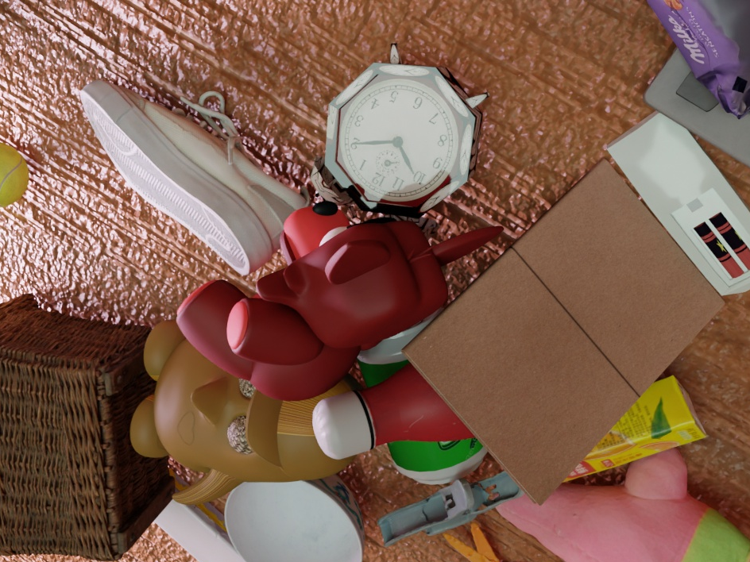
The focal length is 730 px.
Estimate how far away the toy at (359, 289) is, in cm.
51.3
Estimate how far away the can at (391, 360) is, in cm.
61.7
